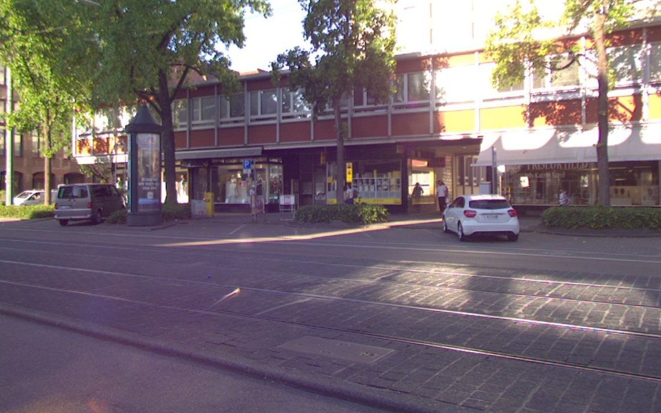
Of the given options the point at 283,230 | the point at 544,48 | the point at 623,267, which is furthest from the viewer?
the point at 283,230

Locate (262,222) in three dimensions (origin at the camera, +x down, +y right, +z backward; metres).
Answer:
(0.77, -3.42, -29.04)

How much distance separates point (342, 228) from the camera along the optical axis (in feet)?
78.7

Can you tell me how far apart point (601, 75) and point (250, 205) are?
1775 centimetres

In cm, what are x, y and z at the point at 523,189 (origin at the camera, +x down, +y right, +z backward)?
(-90, 1009, -3128)

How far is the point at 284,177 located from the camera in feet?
123

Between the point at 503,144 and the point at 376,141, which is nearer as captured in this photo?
the point at 503,144

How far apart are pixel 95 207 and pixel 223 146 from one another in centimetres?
966

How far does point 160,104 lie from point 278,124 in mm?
6609

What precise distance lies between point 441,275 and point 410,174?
22439 mm

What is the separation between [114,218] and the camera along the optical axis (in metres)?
26.5

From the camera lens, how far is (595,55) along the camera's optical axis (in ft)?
82.6

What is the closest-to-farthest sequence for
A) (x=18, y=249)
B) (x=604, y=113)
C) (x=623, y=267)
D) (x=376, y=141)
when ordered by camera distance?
(x=623, y=267) < (x=18, y=249) < (x=604, y=113) < (x=376, y=141)

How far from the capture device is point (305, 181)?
131ft

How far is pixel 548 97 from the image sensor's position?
26.1m

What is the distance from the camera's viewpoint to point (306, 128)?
104ft

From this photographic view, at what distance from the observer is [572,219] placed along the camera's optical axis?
67.4 ft

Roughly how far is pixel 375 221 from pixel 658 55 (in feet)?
42.8

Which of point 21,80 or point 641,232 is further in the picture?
point 21,80

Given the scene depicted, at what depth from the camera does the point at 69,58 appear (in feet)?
96.9

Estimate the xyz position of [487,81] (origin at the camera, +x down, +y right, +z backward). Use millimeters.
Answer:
(-5700, 7319, -27534)

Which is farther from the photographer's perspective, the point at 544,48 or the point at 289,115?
the point at 289,115

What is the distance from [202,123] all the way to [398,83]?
14.6 metres
